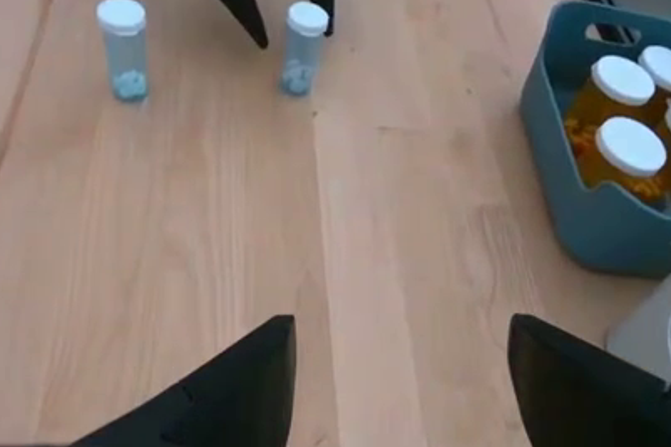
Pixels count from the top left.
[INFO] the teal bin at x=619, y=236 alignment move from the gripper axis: right: 6 in / down: 2 in
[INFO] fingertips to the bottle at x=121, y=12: 11 in
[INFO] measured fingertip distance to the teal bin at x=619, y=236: 11 in
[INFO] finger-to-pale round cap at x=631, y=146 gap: 12 in
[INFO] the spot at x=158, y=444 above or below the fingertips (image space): below
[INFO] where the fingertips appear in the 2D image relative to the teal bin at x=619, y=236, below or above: below
